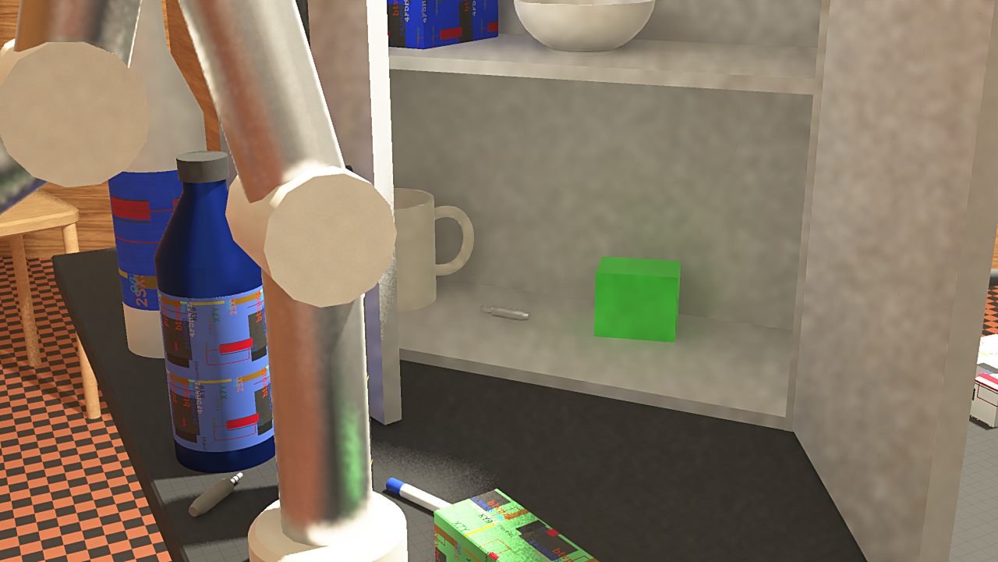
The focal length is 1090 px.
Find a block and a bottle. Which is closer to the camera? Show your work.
Block: at (637, 299), depth ≈ 86.1 cm
Bottle: at (213, 328), depth ≈ 65.6 cm
Depths: 65.6 < 86.1
Closer: bottle
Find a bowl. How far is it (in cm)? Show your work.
Position in the image: (584, 23)
Endpoints: (524, 26), (643, 26)
Span in pixels = 643 - 524 = 119 px
Real span ≈ 8.6 cm
Distance from the camera = focal length · real span / span in pixels = 1090 · 8.6 / 119 = 78.8 cm
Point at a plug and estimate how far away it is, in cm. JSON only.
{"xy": [214, 496], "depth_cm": 64.4}
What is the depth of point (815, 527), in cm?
62.3
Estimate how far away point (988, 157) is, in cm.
45.2
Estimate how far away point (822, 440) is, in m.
0.67
